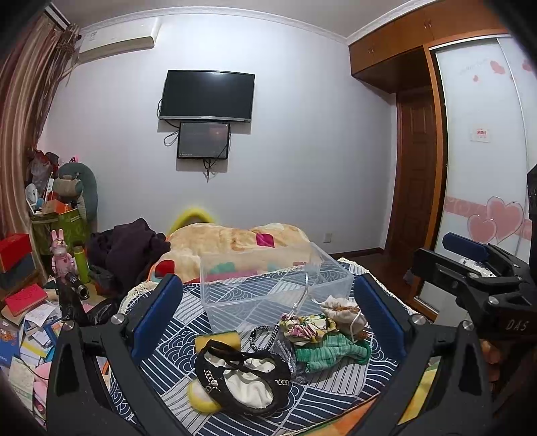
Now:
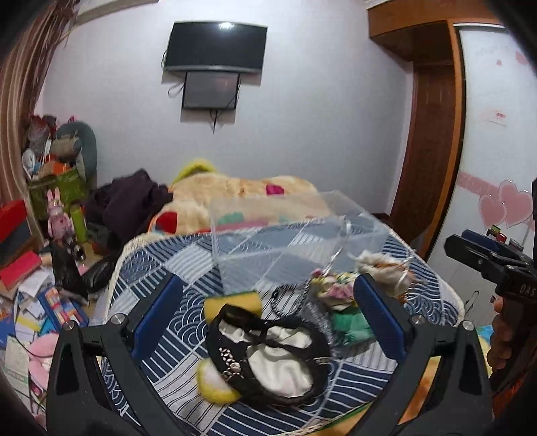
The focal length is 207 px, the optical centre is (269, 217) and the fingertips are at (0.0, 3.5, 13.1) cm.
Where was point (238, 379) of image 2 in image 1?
[216, 392]
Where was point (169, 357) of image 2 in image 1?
[168, 380]
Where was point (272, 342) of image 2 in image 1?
[245, 368]
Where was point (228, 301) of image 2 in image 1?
[213, 338]
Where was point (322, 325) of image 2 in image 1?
[287, 357]
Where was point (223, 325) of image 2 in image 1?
[209, 355]
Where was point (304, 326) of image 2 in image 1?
[271, 357]
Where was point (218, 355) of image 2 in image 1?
[202, 375]
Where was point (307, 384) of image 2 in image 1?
[270, 399]
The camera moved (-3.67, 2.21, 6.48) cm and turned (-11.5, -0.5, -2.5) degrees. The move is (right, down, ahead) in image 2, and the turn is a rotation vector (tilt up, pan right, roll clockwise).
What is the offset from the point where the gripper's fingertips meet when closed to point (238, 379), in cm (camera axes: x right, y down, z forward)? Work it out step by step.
Same point in image 1: (216, 392)
Lens distortion: too large to triangulate
Depth by eye ~ 12.5 cm
Right of the camera ~ -2.4 cm
Down from the camera ~ 12.9 cm
Offset = (right, down, depth) - fingertips = (-2.4, 12.9, 12.5) - (0.0, 3.5, 13.1) = (-2.4, 9.4, -0.6) cm
Between the fingers? no
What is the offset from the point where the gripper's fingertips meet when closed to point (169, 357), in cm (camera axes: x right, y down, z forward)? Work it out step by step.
Same point in image 1: (168, 380)
Lens distortion: too large to triangulate
Depth by eye ~ 16.7 cm
Right of the camera ~ -10.8 cm
Down from the camera ~ 15.4 cm
Offset = (right, down, depth) - fingertips = (-10.8, 15.4, 16.7) - (0.0, 3.5, 13.1) = (-10.8, 11.9, 3.6) cm
Between the fingers? no
